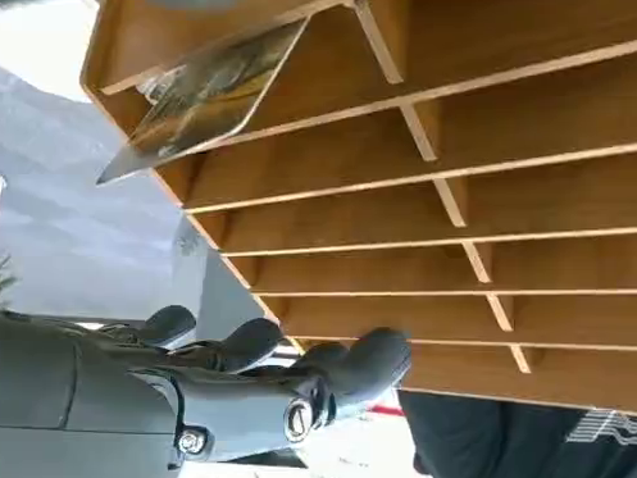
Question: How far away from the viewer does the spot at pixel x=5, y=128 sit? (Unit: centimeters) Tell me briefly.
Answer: The spot at pixel x=5, y=128 sits about 214.9cm away.

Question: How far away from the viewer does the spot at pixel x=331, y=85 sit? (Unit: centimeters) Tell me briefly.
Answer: The spot at pixel x=331, y=85 sits about 15.1cm away.

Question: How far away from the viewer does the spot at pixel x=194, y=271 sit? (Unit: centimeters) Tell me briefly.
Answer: The spot at pixel x=194, y=271 sits about 141.1cm away.

